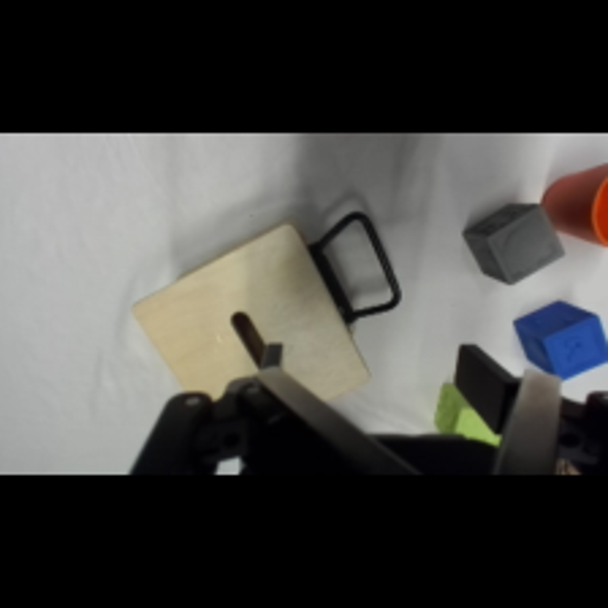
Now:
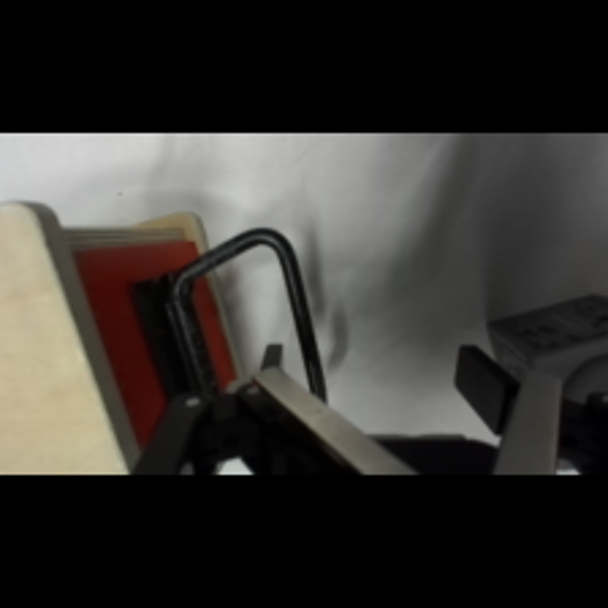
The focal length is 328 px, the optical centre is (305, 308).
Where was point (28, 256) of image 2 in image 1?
[292, 245]
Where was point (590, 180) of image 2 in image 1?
[493, 149]
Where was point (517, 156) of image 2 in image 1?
[457, 145]
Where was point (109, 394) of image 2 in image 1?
[328, 294]
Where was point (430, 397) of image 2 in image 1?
[443, 280]
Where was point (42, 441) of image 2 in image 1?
[304, 322]
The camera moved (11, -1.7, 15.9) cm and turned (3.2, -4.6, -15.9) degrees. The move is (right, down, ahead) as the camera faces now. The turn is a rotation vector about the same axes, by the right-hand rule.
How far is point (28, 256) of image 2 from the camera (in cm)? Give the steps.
Same point in image 1: (292, 245)
Lens distortion: small
With the camera's turn undone = (292, 245) rotated by (-3.2, 4.6, 15.9) degrees = (333, 266)
Disparity in x = 333 - 28 = 305 px
Pixels from centre = 333 - 305 = 28 px
Depth = (focal length * move right - pixels from centre * move ahead) / disparity = (328 * 11 - 28 * 15.9) / 305 = (3608 - 445.2) / 305 = 3162.8 / 305 = 10.4 cm
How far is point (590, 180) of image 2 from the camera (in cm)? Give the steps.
Same point in image 1: (493, 149)
Lens distortion: small
With the camera's turn undone = (493, 149) rotated by (-3.2, 4.6, 15.9) degrees = (561, 225)
Disparity in y = 225 - 180 = 45 px
Pixels from centre = 225 - 308 = -83 px
Depth = (focal length * move down - pixels from centre * move ahead) / disparity = (328 * (-1.7) - (-83) * 15.9) / 45 = (-557.6 - (-1319.7)) / 45 = 762.1 / 45 = 16.9 cm
